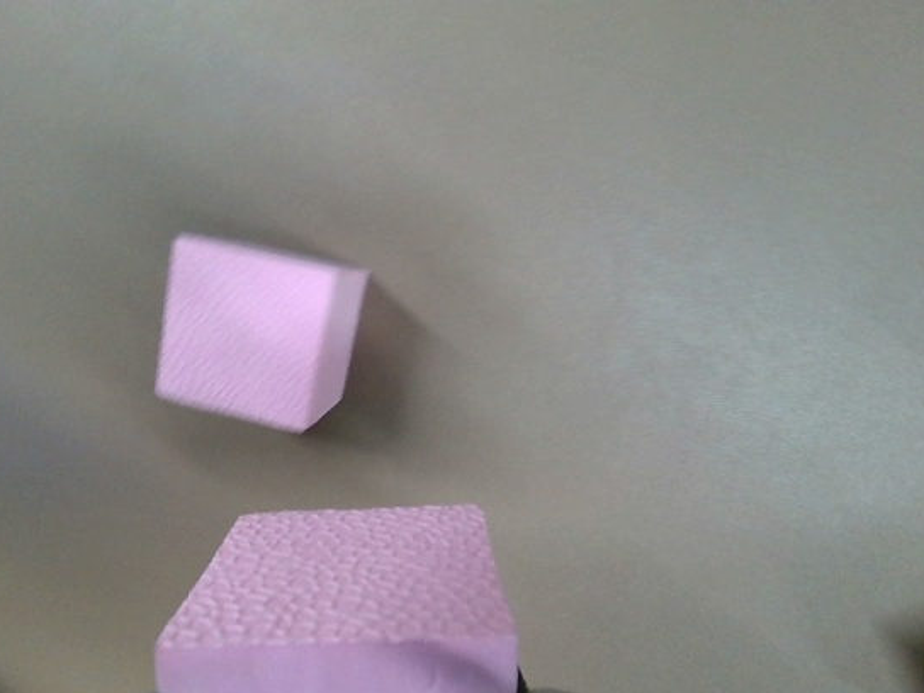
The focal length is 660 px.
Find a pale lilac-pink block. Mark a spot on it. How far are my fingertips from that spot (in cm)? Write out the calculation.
Where the fingertips would meet: pixel (360, 649), depth ≈ 16.4 cm
Pale lilac-pink block: pixel (260, 321), depth ≈ 23.8 cm
Forward = object depth - fingertip depth = 23.8 - 16.4 = 7.4 cm
Right of the fingertips ≈ -4.1 cm
Down from the fingertips ≈ -9.2 cm
Straight-line distance = √(forward² + right² + down²) = √(7.4² + (-4.1)² + (-9.2)²) = 12.5 cm
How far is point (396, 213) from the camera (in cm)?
27.9
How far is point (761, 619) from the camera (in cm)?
29.4
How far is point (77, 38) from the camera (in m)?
0.283
